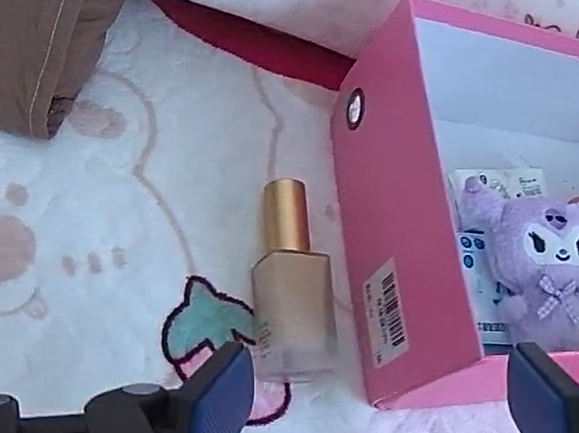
In a left-to-right scan of the image, is the pink box seen at (450, 88) met after or before the midpoint? After.
Gust hitting the pink box seen at (450, 88) on its outward-facing side: would it move right or left in the photo? Left.
